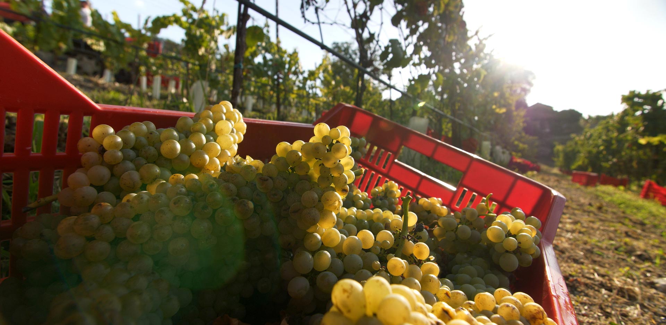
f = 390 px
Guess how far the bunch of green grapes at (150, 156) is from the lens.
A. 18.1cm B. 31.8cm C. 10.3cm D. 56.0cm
B.
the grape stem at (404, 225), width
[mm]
5mm
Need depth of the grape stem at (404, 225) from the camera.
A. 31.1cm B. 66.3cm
A.
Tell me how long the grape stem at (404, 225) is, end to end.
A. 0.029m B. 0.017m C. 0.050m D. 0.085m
C.
